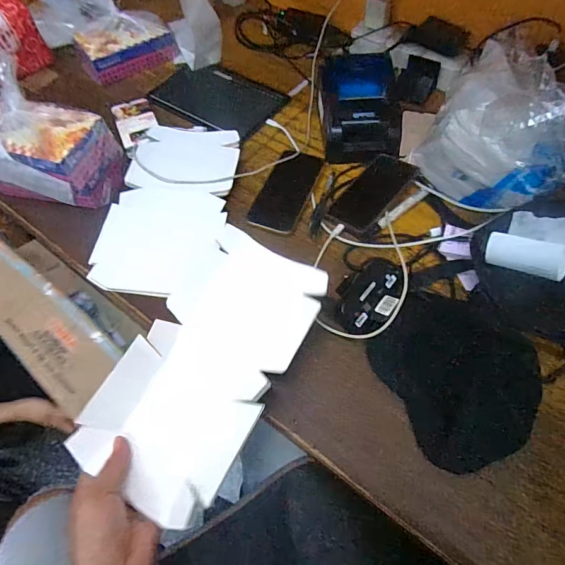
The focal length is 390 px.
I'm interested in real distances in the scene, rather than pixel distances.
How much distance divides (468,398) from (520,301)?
5.47 inches

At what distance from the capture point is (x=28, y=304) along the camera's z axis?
0.764 metres

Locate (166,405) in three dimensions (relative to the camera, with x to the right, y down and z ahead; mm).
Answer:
(-132, 140, 444)

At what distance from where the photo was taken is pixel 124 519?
14.55 inches

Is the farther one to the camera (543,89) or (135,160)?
(135,160)

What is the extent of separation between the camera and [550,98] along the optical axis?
1.204 ft

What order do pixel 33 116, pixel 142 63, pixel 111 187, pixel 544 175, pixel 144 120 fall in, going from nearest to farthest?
1. pixel 544 175
2. pixel 33 116
3. pixel 111 187
4. pixel 144 120
5. pixel 142 63

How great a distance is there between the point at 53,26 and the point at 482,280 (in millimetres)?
1041

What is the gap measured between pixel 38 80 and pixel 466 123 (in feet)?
2.832

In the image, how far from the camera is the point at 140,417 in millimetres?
434

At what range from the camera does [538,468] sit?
0.422 meters

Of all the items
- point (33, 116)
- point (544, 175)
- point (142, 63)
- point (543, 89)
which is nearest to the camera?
point (543, 89)

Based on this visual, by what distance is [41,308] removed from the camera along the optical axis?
773mm

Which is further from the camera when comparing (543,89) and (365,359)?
(365,359)

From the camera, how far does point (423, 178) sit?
2.071 feet

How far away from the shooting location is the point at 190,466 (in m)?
0.416

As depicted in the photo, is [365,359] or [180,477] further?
[365,359]

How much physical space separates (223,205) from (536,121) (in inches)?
16.44

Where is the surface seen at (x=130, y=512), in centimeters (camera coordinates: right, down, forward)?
(-14.7, 22.3, 37.8)

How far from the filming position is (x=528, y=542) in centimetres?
39.2

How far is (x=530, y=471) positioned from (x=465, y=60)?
26.63 inches

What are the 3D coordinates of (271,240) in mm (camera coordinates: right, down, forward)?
(-17, -64, 589)

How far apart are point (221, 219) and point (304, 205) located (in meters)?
0.136
